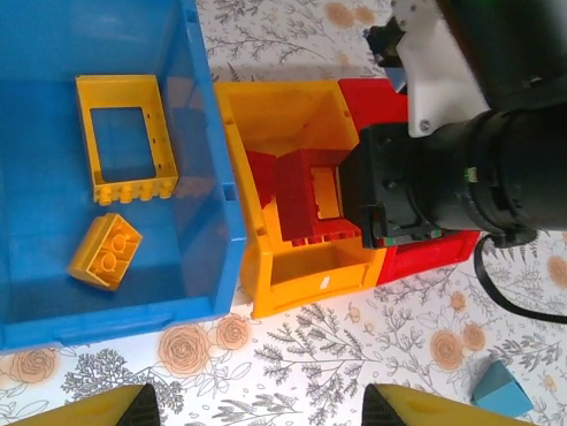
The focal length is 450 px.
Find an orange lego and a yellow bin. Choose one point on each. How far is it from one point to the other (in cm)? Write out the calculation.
Orange lego: pixel (106, 251), depth: about 32.2 cm
Yellow bin: pixel (275, 119), depth: about 39.7 cm
Offset in the image plane: about 17.0 cm
Depth offset = 39.7 - 32.2 = 7.5 cm
Distance = sqrt(offset in the image plane^2 + depth offset^2) = sqrt(17.0^2 + 7.5^2) = 18.6 cm
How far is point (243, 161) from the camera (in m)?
0.330
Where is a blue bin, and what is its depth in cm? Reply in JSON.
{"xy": [30, 27], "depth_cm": 31.6}
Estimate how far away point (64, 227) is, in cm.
34.1
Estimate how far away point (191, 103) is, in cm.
31.1
